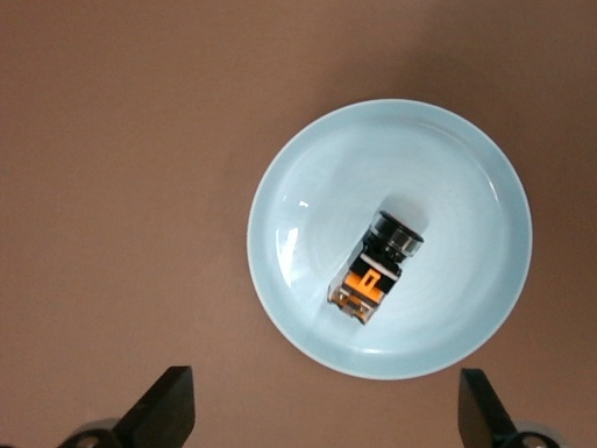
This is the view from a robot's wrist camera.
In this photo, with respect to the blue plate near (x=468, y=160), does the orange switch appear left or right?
left
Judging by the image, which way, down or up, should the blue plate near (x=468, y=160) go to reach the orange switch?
down
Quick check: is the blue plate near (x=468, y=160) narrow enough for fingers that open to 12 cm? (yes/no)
No.
